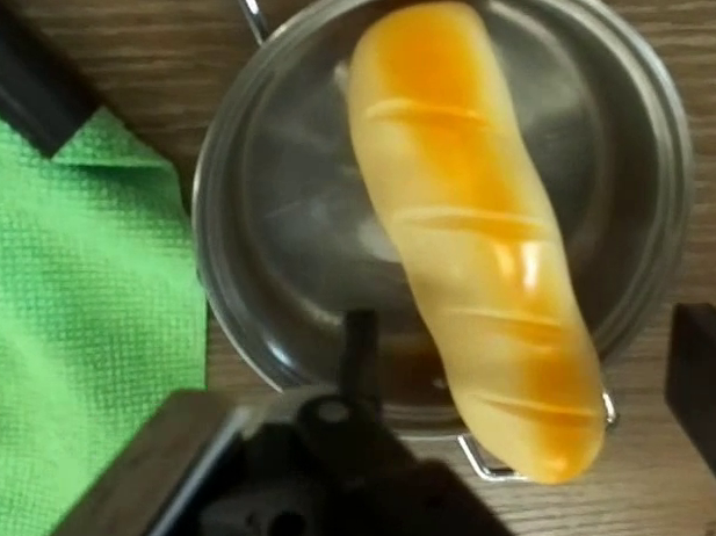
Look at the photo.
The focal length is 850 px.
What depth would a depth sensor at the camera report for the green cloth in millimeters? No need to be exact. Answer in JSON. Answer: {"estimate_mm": 189}
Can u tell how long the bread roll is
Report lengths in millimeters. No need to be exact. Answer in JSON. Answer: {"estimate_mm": 97}
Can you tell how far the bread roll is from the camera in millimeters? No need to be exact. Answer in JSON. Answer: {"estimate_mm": 160}
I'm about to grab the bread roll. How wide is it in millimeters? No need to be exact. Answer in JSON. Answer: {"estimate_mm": 32}
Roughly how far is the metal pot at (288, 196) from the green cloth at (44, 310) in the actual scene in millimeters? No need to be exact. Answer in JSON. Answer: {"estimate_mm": 60}
